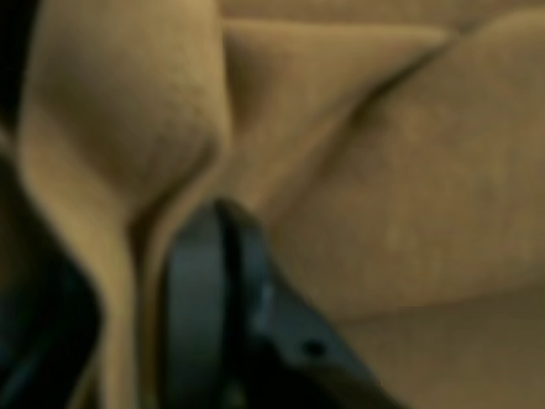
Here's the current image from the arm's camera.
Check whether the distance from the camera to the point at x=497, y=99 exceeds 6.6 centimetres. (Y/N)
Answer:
Y
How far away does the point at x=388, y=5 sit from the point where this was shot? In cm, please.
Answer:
The point at x=388, y=5 is at a depth of 14.6 centimetres.
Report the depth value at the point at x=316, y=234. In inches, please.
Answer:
The z-distance from the camera to the point at x=316, y=234 is 5.2 inches.
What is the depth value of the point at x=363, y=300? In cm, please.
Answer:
Measured from the camera, the point at x=363, y=300 is 13.1 centimetres away.
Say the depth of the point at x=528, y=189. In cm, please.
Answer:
Measured from the camera, the point at x=528, y=189 is 13.7 centimetres away.
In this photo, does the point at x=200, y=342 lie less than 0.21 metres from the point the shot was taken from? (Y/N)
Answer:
Y
